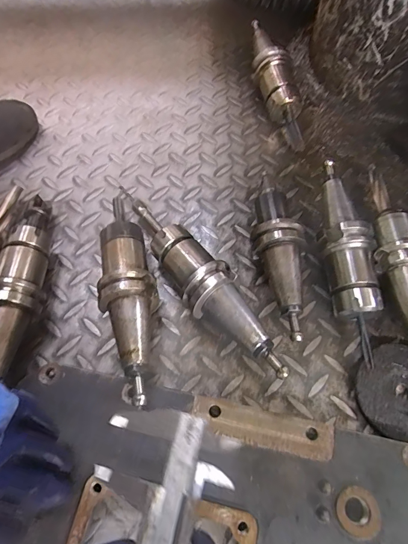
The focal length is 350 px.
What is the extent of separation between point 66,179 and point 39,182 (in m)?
0.038

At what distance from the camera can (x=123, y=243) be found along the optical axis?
0.378 m

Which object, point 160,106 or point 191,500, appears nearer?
point 191,500

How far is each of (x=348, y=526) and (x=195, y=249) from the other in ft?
0.914

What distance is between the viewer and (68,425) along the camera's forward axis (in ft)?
1.067

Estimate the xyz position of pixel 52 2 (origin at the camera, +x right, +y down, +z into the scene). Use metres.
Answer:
(-0.306, -0.546, 0.714)

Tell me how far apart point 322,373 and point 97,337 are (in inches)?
9.50

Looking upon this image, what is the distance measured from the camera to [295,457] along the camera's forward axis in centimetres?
31.2

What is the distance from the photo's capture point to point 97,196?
1.550 feet

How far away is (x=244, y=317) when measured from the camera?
0.338 metres

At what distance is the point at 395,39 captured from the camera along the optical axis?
17.14 inches

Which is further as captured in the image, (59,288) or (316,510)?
(59,288)

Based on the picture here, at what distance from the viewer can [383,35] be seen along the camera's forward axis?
17.38 inches

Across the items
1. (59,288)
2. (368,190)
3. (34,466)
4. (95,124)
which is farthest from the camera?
(95,124)

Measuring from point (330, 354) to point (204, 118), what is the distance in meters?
0.384

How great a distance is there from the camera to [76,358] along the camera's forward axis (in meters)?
0.372

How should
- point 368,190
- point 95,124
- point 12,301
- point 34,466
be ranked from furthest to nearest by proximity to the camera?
point 95,124, point 368,190, point 12,301, point 34,466

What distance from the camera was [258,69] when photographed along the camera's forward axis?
0.533 meters

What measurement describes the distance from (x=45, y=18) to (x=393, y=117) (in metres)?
0.666

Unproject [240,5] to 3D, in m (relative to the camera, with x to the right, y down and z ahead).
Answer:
(0.069, -0.501, 0.664)

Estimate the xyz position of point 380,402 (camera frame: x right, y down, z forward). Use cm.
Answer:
(17.1, 12.7, 34.2)

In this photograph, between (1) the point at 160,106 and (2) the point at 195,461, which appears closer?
(2) the point at 195,461

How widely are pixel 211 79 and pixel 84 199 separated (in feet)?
0.983
